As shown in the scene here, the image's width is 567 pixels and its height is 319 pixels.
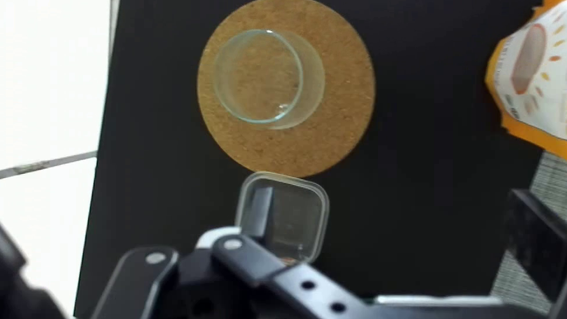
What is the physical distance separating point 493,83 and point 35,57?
1155 mm

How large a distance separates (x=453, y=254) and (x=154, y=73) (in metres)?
0.374

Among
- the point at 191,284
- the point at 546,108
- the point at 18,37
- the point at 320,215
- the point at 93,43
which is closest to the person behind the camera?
the point at 191,284

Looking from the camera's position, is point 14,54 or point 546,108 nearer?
point 546,108

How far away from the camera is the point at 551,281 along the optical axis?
4.95 inches

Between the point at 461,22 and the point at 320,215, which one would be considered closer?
the point at 461,22

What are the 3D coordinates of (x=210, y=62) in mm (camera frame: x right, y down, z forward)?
(-76, -102, 458)

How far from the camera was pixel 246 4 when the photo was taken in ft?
1.460

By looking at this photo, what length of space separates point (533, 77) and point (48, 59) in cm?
122.3

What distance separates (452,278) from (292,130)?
230mm

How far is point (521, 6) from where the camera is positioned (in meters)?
0.395

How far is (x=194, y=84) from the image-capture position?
469 mm

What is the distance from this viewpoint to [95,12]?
129.9cm

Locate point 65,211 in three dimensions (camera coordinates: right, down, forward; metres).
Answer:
(-0.606, 0.145, 1.231)

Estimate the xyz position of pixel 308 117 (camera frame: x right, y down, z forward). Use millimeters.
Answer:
(26, -44, 448)

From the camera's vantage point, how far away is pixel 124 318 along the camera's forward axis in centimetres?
8.9

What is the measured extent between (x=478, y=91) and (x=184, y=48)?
0.306m

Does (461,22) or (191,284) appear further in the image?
(461,22)

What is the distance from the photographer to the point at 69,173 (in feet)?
4.453

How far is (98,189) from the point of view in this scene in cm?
51.2

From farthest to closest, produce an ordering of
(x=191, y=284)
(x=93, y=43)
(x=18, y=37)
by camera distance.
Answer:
(x=93, y=43) → (x=18, y=37) → (x=191, y=284)

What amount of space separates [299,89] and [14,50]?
0.985 meters

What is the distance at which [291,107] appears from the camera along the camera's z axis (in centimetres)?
41.0
